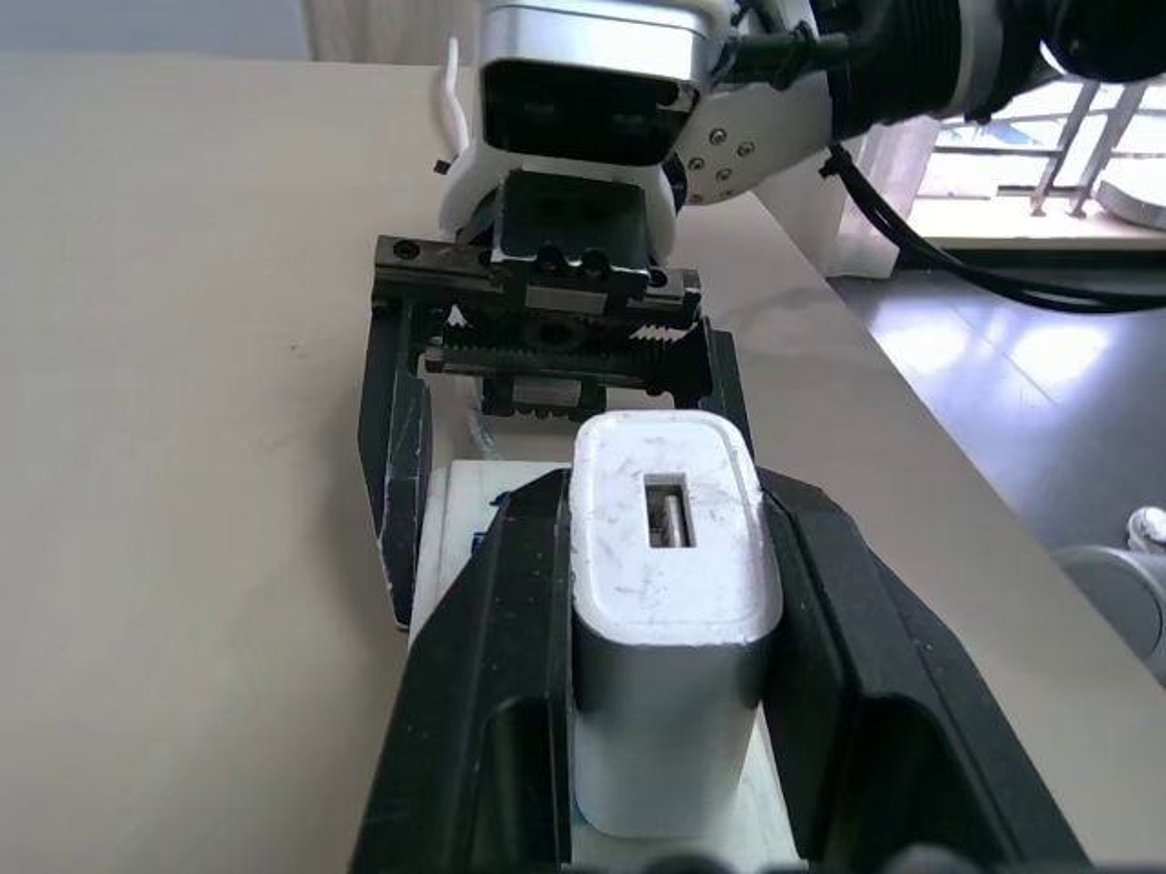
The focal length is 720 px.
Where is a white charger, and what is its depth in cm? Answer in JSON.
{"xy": [658, 621], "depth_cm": 7.3}
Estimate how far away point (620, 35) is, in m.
0.121
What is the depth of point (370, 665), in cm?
15.4
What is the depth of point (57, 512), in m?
0.180
